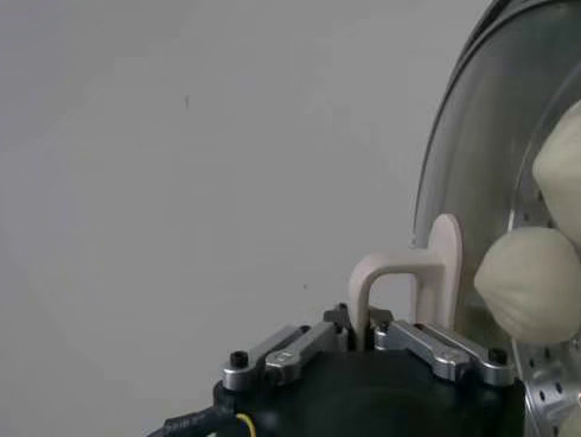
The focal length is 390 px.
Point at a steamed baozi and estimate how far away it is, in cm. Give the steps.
Location: (530, 285)
Endpoints: (504, 236), (569, 340)
Size in pixels = √((569 − 504)² + (340 − 236)²) = 123 px
Physical size ≈ 7.2 cm
Depth = focal length × physical size / size in pixels = 390 × 7.2 / 123 = 22.8 cm
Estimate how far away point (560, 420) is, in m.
0.244
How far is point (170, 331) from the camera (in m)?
0.491
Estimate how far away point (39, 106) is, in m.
0.457
